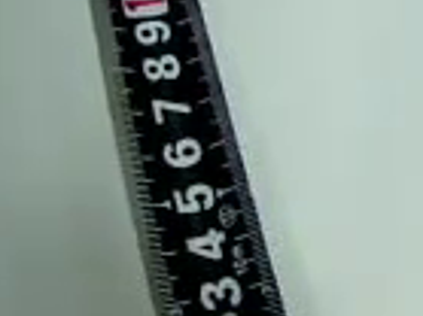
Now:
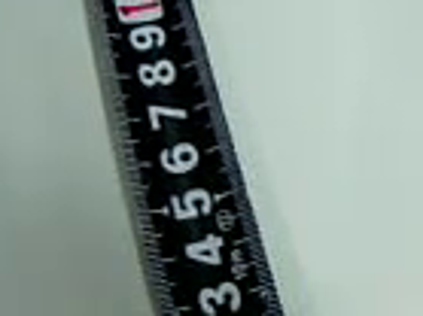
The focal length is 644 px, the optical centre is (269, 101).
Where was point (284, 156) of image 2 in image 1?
[317, 273]
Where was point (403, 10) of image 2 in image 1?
out of view
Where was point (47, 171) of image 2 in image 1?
[67, 277]
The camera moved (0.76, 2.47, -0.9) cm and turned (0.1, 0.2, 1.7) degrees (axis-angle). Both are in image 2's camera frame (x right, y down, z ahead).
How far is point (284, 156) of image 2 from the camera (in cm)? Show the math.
Same point in image 1: (317, 273)
Lens distortion: too large to triangulate
Estimated depth ~ 14.4 cm
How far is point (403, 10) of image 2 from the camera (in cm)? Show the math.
Same point in image 1: out of view, so can't triangulate
Estimated depth ~ 15.4 cm
